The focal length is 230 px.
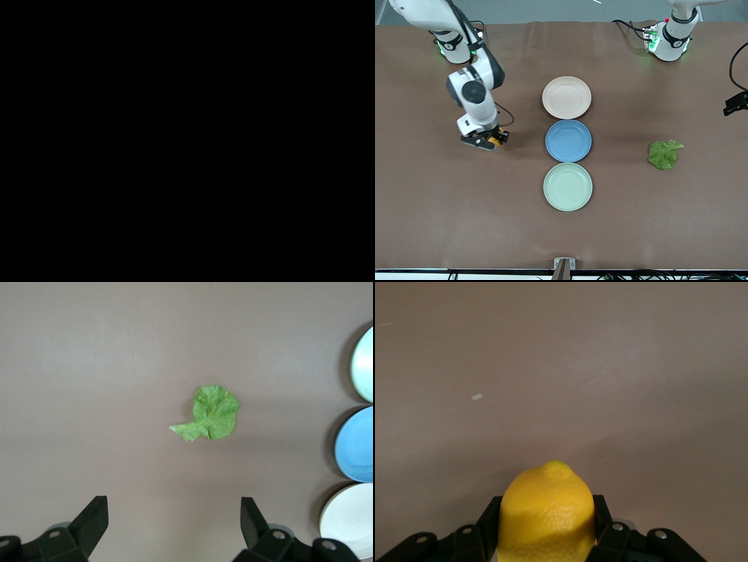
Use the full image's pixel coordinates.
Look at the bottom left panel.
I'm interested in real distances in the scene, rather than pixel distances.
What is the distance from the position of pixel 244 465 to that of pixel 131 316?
43.5 cm

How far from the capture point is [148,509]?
0.579 meters

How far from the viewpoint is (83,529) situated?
117mm

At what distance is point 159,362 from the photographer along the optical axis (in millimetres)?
508

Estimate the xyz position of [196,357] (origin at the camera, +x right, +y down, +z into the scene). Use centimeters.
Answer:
(1.9, -15.3, 51.0)

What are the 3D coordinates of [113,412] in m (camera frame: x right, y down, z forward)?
(-0.173, -0.027, 0.525)

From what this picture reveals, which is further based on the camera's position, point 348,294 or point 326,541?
point 348,294

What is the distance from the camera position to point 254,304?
1.622ft

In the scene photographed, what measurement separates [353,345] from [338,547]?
58.7 centimetres

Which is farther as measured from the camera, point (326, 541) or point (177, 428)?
point (177, 428)

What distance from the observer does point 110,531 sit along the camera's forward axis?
23.09 inches

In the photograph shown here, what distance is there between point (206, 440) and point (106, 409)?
0.248 metres

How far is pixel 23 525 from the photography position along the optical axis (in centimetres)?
57.1

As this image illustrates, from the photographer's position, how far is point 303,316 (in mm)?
505

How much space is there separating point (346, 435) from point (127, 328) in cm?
57.6

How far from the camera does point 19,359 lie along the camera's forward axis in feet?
1.610

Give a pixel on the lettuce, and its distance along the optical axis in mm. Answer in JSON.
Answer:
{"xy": [210, 413], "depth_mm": 523}

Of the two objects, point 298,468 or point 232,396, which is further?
point 298,468
